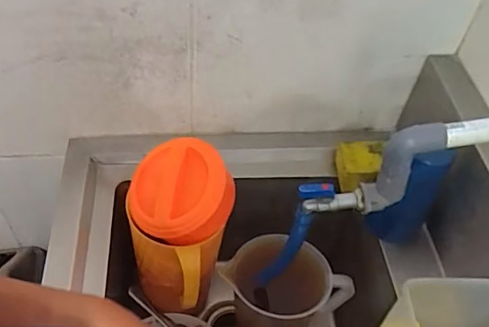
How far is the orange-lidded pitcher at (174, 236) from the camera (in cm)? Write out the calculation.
Endpoints: (206, 141), (157, 310)
Actual span ≈ 27.0 cm
Apparent span = √((206 - 157)² + (310 - 141)²) = 176 px
Focal length ≈ 470 px
Depth = focal length · actual span / apparent span = 470 · 27.0 / 176 = 72.1 cm
